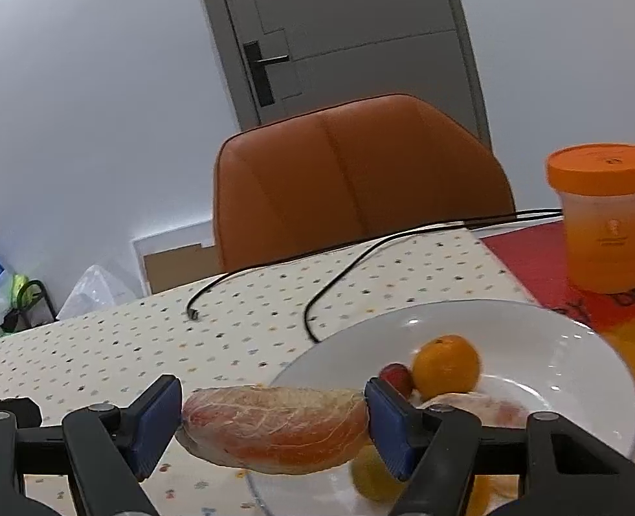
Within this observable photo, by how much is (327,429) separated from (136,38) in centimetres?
180.5

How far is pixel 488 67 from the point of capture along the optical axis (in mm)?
1541

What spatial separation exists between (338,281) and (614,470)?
43.8cm

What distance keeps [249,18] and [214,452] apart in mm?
1714

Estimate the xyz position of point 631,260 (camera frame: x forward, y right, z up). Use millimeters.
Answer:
(342, 262, 0)

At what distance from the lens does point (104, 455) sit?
2.87 inches

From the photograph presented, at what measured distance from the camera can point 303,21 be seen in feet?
5.172

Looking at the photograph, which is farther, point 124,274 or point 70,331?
point 124,274

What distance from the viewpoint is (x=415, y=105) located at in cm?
77.4

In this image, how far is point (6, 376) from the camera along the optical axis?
46.9 centimetres

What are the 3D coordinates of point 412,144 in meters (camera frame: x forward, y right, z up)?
(0.761, 0.154, 0.183)

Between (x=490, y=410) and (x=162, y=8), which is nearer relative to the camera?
(x=490, y=410)

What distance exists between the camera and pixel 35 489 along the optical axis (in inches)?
10.97

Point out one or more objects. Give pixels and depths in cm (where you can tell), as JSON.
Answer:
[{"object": "orange-lidded jar", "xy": [604, 218], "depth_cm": 33.4}, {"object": "peeled grapefruit segment", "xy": [274, 428], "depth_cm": 11.7}, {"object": "red fruit", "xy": [395, 377]}, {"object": "white plate", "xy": [585, 360], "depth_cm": 24.4}]

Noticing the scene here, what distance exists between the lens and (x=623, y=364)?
0.714 ft

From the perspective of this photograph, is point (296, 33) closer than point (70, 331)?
No

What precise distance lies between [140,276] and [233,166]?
130.9 centimetres

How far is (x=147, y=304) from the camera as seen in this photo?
1.871 ft
